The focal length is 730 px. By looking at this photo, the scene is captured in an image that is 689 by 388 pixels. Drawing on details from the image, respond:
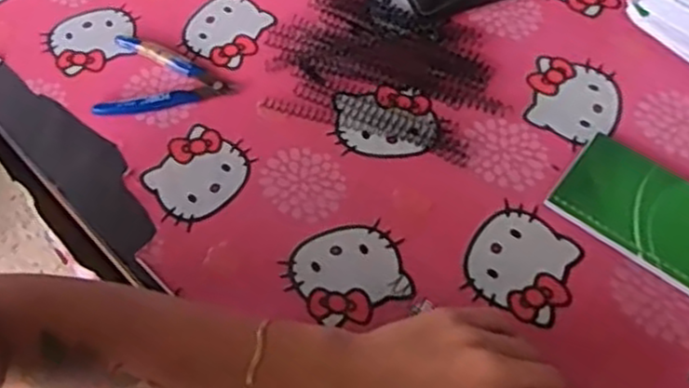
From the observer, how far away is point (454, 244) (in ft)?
1.874

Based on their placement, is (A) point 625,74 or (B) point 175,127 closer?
(B) point 175,127

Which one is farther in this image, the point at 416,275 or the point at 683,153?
the point at 683,153

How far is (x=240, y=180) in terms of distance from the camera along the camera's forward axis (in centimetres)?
58.3

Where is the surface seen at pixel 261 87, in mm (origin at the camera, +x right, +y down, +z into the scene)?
(-73, -92, 621)

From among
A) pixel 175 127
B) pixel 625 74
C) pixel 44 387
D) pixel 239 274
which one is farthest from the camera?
pixel 625 74

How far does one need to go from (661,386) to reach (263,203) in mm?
297

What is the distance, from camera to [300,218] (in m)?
0.572

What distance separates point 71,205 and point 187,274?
11.3cm

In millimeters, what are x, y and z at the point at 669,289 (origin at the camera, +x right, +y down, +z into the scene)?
(223, 65, 567)

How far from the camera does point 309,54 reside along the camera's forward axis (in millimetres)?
641

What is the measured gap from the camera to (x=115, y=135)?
23.24 inches

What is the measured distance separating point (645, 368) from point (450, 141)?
0.208m

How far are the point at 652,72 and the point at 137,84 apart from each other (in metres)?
0.439

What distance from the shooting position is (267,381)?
1.338ft

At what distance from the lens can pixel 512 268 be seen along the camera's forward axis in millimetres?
566

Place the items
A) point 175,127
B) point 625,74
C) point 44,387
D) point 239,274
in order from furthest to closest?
1. point 625,74
2. point 175,127
3. point 239,274
4. point 44,387

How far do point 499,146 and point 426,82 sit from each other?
0.081 m

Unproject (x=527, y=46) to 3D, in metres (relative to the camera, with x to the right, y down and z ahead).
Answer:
(0.156, -0.131, 0.667)

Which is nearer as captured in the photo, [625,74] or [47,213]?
[47,213]

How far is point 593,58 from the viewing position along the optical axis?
2.188ft

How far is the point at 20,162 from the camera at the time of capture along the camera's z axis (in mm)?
576

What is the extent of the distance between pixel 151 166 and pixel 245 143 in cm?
8.0
